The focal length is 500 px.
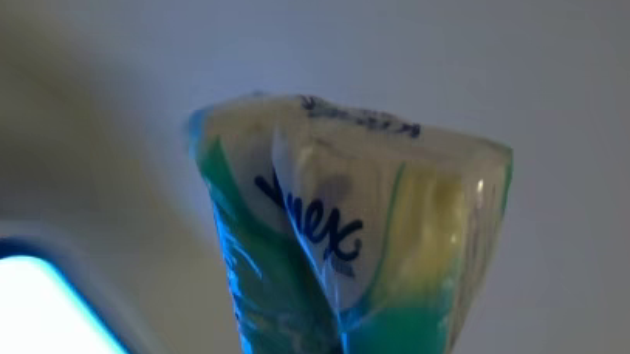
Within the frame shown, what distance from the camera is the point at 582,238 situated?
186 millimetres

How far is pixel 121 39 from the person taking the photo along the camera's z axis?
0.673ft

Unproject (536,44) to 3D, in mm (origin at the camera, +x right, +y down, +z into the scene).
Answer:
(79, -48, 171)

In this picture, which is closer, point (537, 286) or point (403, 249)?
point (403, 249)

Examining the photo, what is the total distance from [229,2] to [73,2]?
0.062 meters

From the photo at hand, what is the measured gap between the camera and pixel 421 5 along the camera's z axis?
17.6cm

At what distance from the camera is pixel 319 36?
7.37 inches

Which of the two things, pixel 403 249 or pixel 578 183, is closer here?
pixel 403 249

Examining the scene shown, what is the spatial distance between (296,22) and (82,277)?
115mm

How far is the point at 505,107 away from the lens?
0.587 ft

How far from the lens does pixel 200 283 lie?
0.221 m

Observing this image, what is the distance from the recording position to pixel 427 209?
0.231ft

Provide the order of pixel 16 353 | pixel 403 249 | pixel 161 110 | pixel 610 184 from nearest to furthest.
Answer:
pixel 403 249
pixel 16 353
pixel 610 184
pixel 161 110

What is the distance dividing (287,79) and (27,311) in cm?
11.3

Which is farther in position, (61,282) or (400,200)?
(61,282)

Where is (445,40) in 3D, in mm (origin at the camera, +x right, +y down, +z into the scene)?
(47, -49, 177)

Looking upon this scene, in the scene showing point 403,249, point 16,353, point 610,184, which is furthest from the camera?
point 610,184

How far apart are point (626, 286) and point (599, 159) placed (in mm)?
55

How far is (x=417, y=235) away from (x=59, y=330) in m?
0.139

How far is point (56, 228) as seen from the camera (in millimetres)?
179

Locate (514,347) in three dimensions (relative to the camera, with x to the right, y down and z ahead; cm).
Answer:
(8.6, 7.3, 20.5)

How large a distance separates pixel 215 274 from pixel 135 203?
4.5 centimetres

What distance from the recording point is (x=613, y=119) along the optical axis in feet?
0.562
